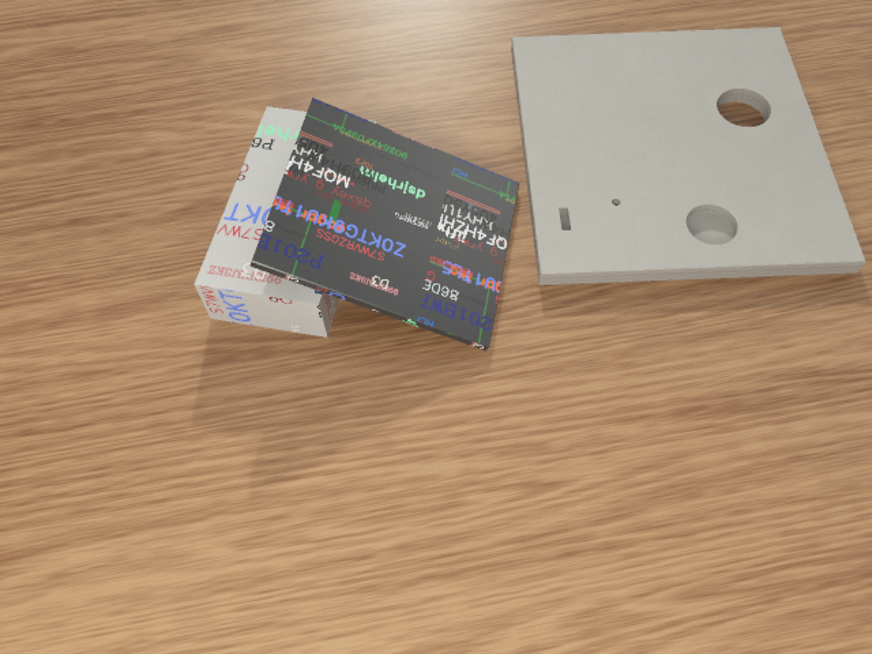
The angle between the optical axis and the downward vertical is 31 deg.
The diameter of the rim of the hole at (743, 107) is 0.03m.
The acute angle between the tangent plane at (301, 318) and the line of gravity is 0 deg.
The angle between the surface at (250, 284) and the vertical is 90 deg.
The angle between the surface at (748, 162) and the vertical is 90 deg.
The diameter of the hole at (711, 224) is 0.03m.
